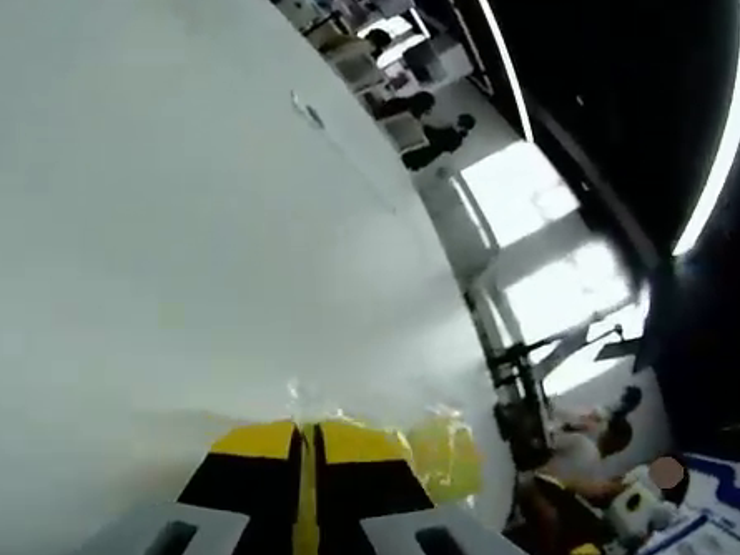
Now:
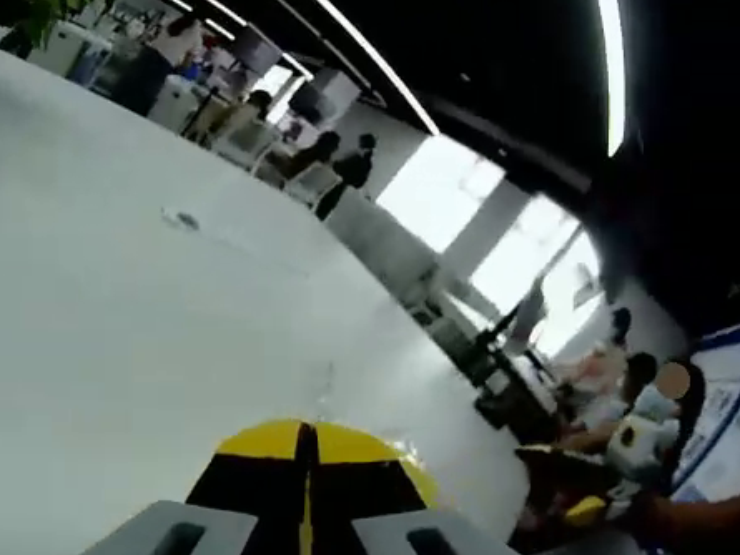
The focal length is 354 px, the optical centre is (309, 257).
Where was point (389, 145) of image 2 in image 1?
[483, 132]
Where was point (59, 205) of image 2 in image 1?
[196, 41]
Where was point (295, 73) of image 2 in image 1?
[414, 29]
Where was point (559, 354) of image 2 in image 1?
[559, 397]
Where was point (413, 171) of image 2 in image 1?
[493, 165]
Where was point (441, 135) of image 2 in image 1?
[533, 144]
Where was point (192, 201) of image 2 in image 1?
[317, 100]
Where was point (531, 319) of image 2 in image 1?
[567, 352]
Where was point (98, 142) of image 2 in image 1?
[238, 8]
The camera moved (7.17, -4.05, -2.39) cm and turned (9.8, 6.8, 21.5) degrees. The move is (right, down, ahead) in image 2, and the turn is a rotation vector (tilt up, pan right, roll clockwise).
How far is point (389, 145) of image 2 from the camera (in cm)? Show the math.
In image 1: (483, 132)
Lens distortion: too large to triangulate
Depth ~ 592.7 cm
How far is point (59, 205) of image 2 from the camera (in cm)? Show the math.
In image 1: (196, 41)
Lens distortion: too large to triangulate
Depth ~ 30.5 cm
